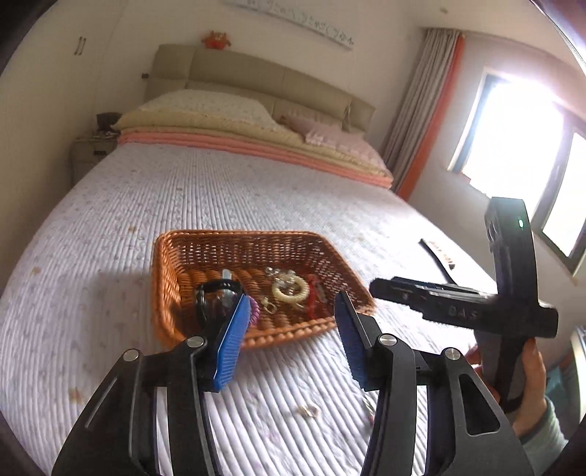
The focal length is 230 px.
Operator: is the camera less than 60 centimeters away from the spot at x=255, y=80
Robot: no
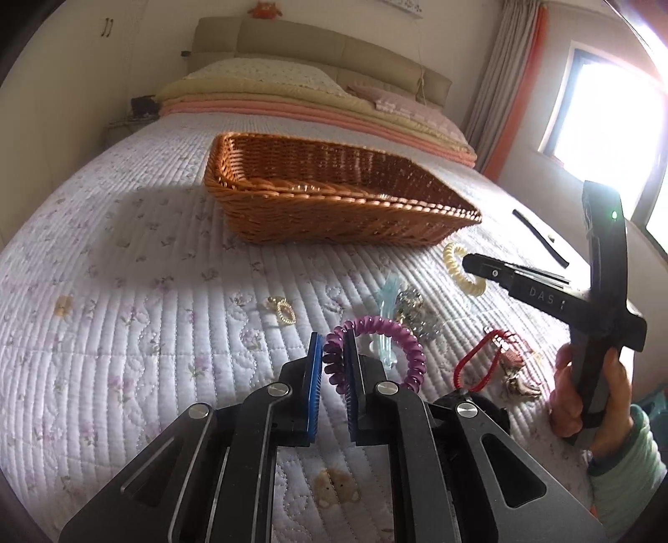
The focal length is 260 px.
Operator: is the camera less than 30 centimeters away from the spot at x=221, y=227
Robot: yes
